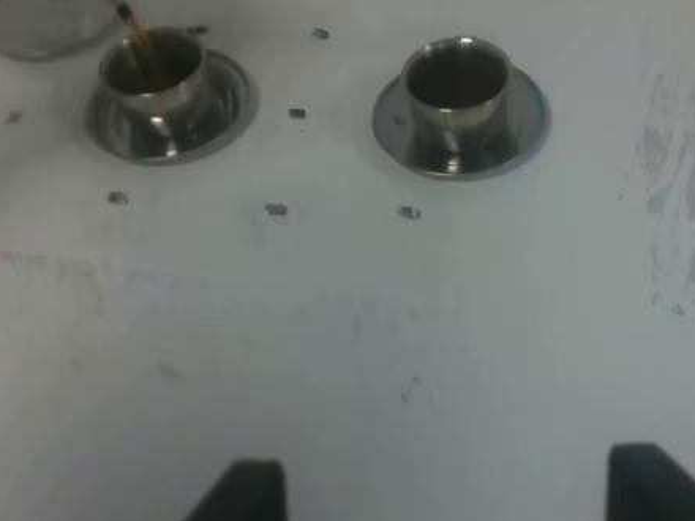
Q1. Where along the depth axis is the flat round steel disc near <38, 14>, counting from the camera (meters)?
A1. The flat round steel disc near <38, 14> is at a depth of 0.619m.

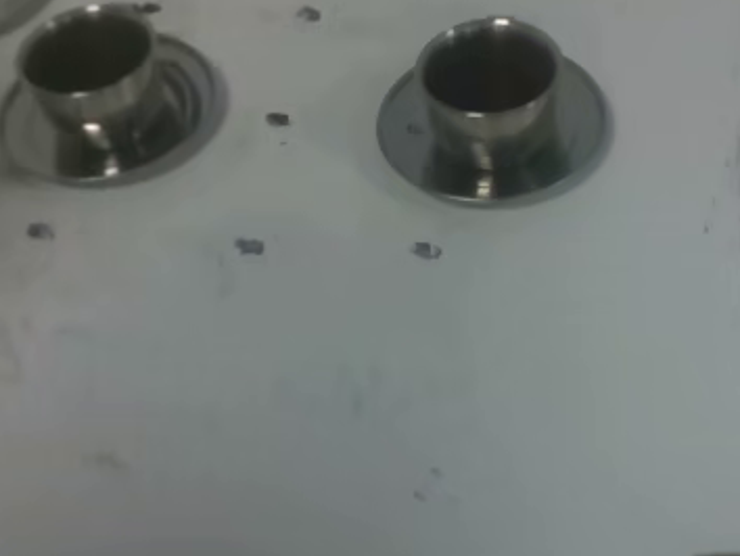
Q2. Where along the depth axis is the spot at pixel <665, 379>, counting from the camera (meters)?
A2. The spot at pixel <665, 379> is at a depth of 0.436m.

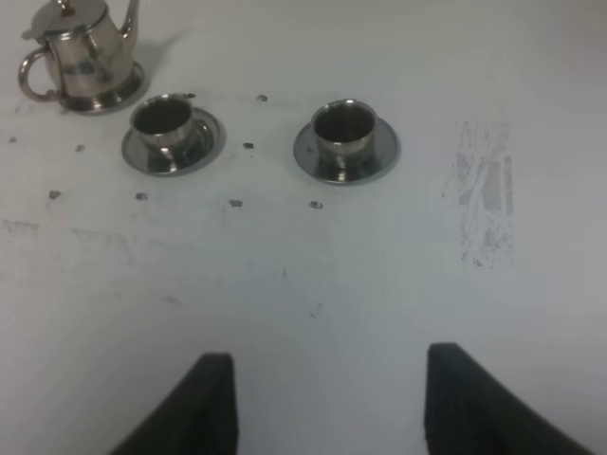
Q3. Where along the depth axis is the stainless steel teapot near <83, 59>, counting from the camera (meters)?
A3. The stainless steel teapot near <83, 59> is at a depth of 0.554m.

